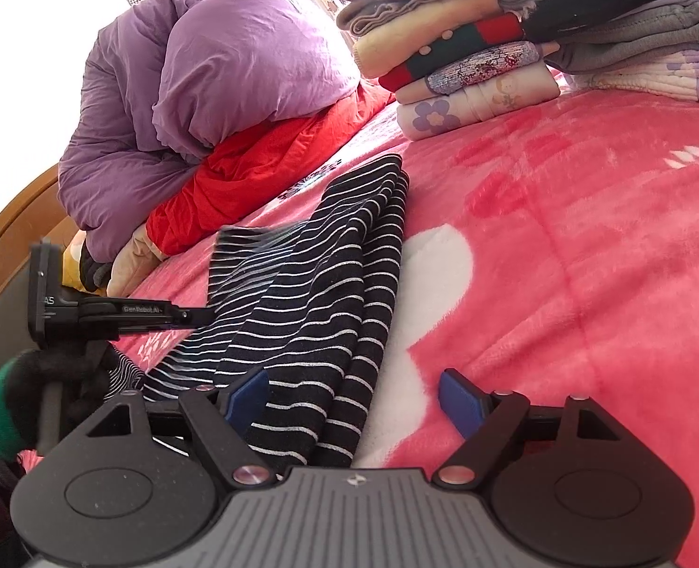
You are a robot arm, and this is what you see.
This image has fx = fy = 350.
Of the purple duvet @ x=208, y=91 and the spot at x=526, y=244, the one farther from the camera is the purple duvet @ x=208, y=91.
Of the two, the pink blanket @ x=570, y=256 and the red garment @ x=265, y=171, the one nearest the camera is the pink blanket.
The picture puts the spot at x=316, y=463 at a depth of 0.128 m.
